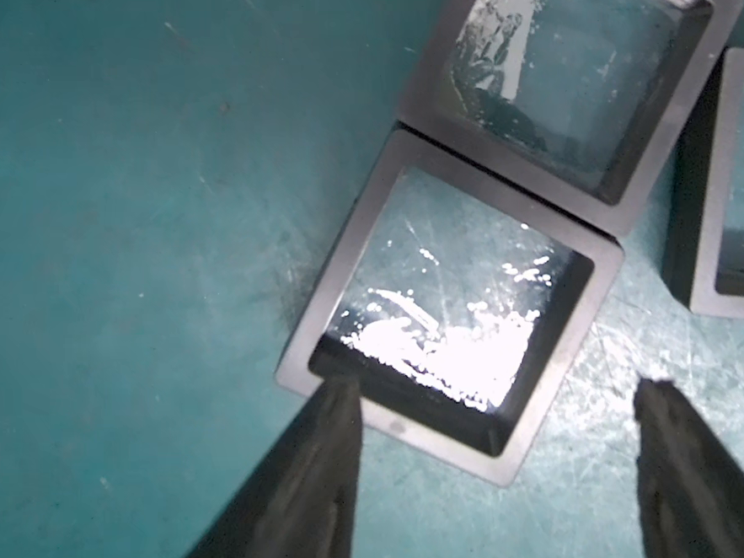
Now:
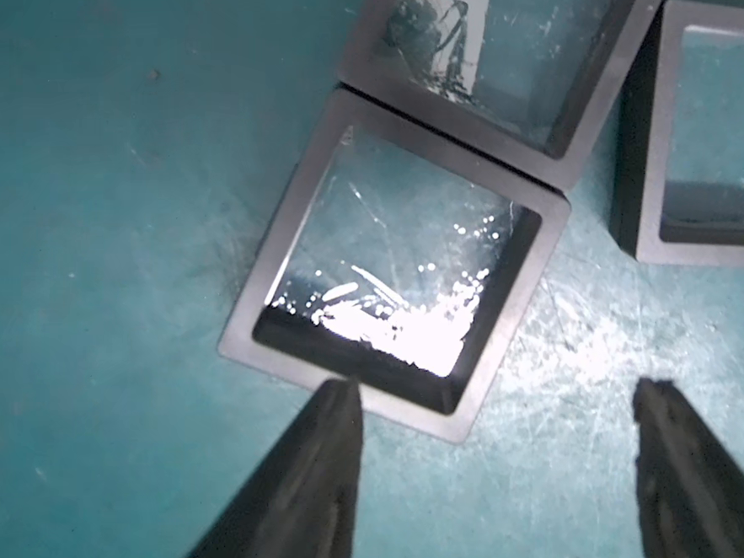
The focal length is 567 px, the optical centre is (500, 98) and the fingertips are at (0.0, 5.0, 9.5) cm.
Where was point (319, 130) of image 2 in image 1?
[379, 167]
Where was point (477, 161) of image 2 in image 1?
[531, 204]
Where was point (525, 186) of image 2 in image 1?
[578, 231]
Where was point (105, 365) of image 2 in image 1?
[168, 383]
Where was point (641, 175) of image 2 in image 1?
[697, 223]
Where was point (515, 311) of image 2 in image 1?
[565, 355]
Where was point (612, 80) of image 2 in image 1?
[670, 127]
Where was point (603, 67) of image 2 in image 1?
[661, 114]
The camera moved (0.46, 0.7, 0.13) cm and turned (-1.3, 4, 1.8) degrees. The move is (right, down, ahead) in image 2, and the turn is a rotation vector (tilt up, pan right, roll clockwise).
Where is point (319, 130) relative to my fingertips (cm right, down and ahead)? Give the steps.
Match in image 1: (379, 167)
Lens distortion: small, but non-square pixels can throw off triangulation
Depth ≈ 14.2 cm
Right of the camera = (x - centre x) * depth / focal length = (319 - 500) * 14.2 / 567 = -4.5 cm
Down from the camera = (y - centre y) * depth / focal length = (130 - 98) * 14.2 / 567 = 0.8 cm
Offset = (right, down, depth) - fingertips = (-4.5, 0.8, 14.2) - (0.0, 5.0, 9.5) = (-4.5, -4.2, 4.7) cm
Between the fingers? no
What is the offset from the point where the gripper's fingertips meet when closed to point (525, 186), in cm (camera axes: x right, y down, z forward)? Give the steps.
Match in image 1: (578, 231)
Lens distortion: small, but non-square pixels can throw off triangulation
Depth ≈ 15.0 cm
Right of the camera = (x - centre x) * depth / focal length = (525 - 500) * 15.0 / 567 = 0.7 cm
Down from the camera = (y - centre y) * depth / focal length = (186 - 98) * 15.0 / 567 = 2.3 cm
Offset = (right, down, depth) - fingertips = (0.7, 2.3, 15.0) - (0.0, 5.0, 9.5) = (0.7, -2.7, 5.5) cm
Between the fingers? no
